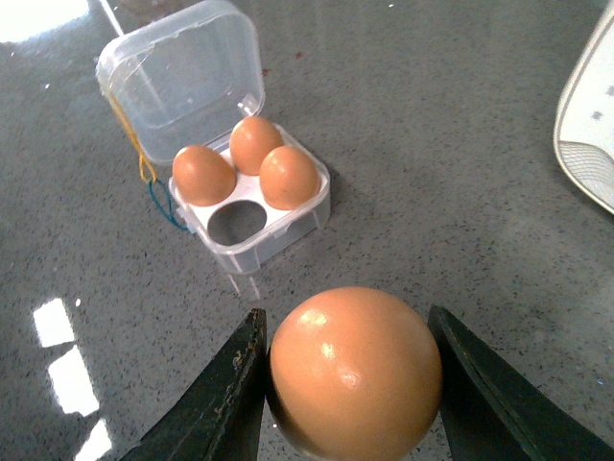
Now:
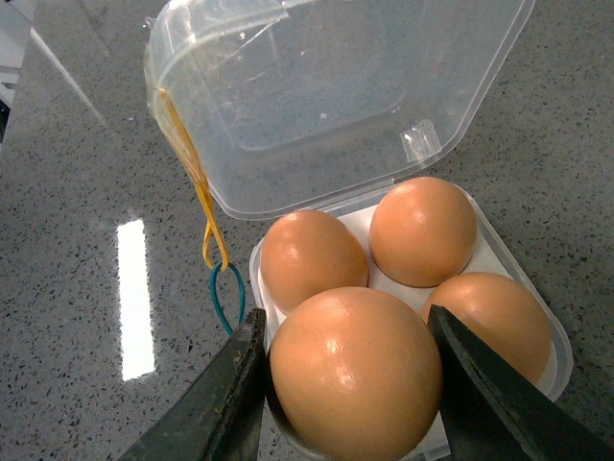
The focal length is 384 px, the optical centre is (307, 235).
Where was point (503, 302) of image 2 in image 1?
[286, 154]
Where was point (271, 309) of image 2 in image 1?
[187, 204]
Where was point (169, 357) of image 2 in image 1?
[134, 264]
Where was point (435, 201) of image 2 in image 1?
[254, 126]
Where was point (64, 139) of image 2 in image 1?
[10, 173]
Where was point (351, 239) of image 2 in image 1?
[219, 156]
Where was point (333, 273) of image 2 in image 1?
[212, 170]
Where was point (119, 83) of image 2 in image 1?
[41, 128]
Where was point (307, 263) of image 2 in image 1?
[197, 167]
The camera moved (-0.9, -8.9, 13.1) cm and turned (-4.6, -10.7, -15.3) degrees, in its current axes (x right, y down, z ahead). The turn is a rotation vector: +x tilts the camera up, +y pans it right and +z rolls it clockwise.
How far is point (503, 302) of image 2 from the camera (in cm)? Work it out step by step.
In image 1: (286, 154)
Lens distortion: small
Corrected for the turn = (286, 154) rotated by (4.6, 10.7, 15.3) degrees = (385, 127)
Disparity in y = 127 − 302 = -175 px
Pixels from centre = 127 − 235 = -108 px
Depth = (focal length × move down − pixels from centre × move ahead) / disparity = (384 × (-8.9) − (-108) × 13.1) / (-175) = (-3417.6 − (-1414.8)) / (-175) = -2002.8 / (-175) = 11.4 cm
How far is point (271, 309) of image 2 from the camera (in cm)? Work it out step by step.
In image 1: (187, 204)
Lens distortion: small
Corrected for the turn = (187, 204) rotated by (4.6, 10.7, 15.3) degrees = (276, 154)
Disparity in y = 154 − 309 = -155 px
Pixels from centre = 154 − 235 = -81 px
Depth = (focal length × move down − pixels from centre × move ahead) / disparity = (384 × (-8.9) − (-81) × 13.1) / (-155) = (-3417.6 − (-1061.1)) / (-155) = -2356.5 / (-155) = 15.2 cm
